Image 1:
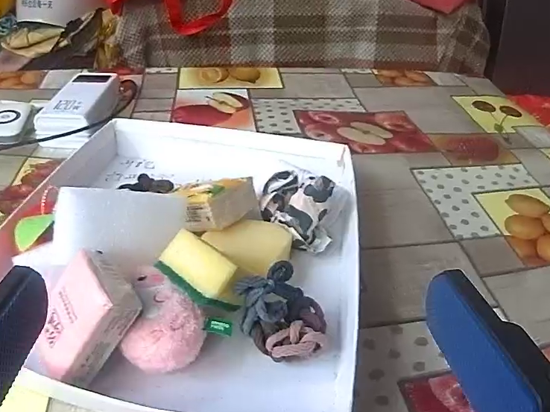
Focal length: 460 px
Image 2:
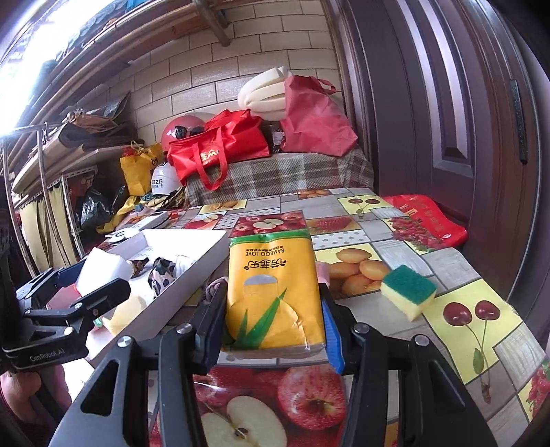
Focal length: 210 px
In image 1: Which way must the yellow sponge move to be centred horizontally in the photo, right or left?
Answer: right
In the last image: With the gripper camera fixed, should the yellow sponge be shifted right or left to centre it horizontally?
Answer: left
